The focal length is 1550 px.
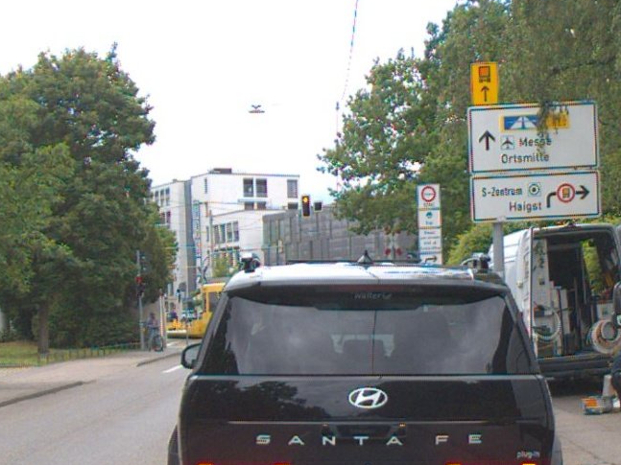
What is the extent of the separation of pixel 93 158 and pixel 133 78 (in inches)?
202

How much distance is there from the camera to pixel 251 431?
662 cm

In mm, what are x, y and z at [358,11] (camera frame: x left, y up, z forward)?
(-804, 3497, 25834)

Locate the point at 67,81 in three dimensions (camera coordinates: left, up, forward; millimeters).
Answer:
(9392, 5546, 60848)

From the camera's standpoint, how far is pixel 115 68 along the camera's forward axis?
206 ft

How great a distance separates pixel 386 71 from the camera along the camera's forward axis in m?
63.8

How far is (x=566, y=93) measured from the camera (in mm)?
25959

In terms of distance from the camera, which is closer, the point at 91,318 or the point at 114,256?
the point at 114,256

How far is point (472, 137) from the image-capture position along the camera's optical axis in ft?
79.4

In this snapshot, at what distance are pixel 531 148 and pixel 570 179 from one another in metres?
0.77

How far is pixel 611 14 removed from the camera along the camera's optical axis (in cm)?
2189

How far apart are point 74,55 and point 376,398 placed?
185 ft

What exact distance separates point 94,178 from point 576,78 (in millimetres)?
35791

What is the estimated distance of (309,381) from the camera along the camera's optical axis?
6707 millimetres

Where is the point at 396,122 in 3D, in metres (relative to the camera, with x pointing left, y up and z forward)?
(-3.53, 4.29, 63.40)

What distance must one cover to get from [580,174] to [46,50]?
40907 millimetres

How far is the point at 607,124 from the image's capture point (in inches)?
1038

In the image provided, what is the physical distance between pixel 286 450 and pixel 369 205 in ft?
194

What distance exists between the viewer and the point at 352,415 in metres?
6.52
